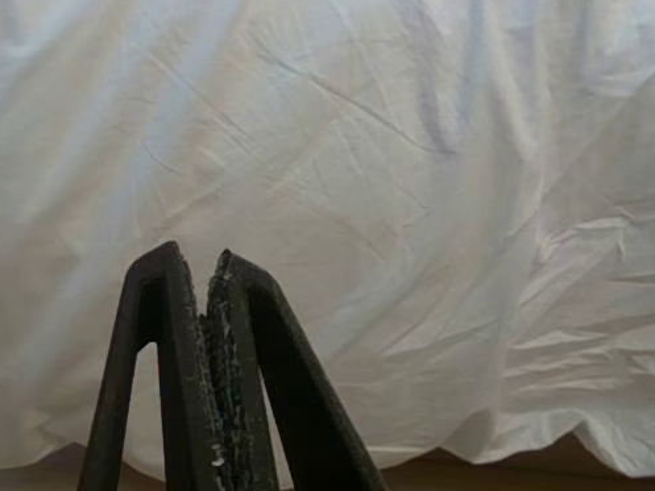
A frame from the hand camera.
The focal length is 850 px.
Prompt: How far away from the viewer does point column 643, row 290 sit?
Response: 0.682 metres.

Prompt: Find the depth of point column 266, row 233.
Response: 0.627 metres.

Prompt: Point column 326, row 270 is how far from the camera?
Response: 0.639 metres.

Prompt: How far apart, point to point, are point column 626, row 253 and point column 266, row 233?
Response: 0.258 metres.

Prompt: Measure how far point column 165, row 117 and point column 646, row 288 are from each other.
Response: 0.372 metres.

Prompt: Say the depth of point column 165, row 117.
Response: 0.603 metres.

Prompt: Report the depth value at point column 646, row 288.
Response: 0.681 metres.

